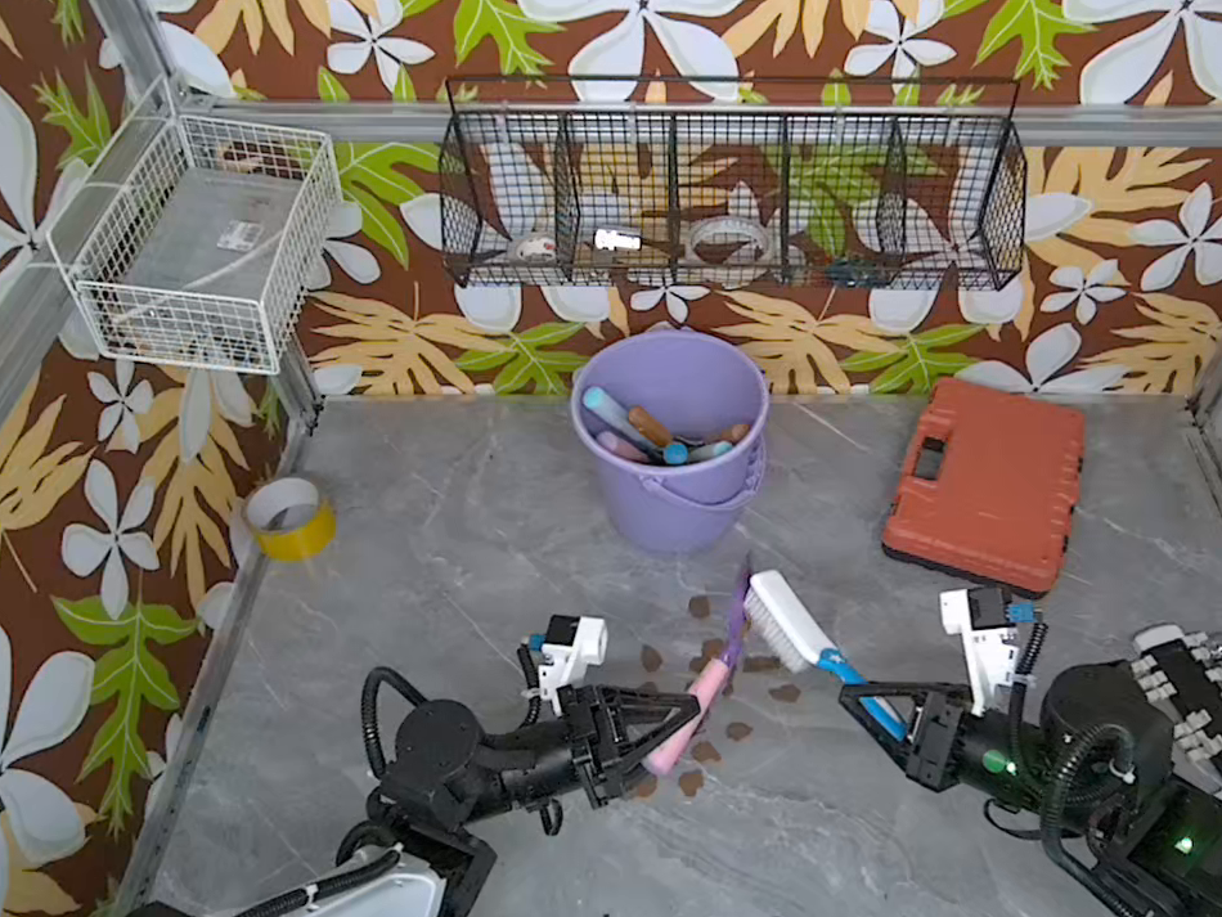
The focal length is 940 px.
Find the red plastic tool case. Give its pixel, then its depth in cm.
(985, 489), 106.5 cm
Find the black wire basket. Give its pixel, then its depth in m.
(601, 180), 0.984 m
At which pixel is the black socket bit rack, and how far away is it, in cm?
(1211, 680), 96.6 cm
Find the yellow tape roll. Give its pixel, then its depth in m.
(288, 518), 1.114 m
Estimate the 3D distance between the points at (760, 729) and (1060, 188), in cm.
66.5
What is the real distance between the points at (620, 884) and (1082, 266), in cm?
84.6
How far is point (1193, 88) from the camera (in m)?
0.930
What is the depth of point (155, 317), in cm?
78.9
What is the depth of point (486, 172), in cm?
99.7
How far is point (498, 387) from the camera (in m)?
1.253
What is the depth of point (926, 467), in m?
1.130
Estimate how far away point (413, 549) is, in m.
1.084
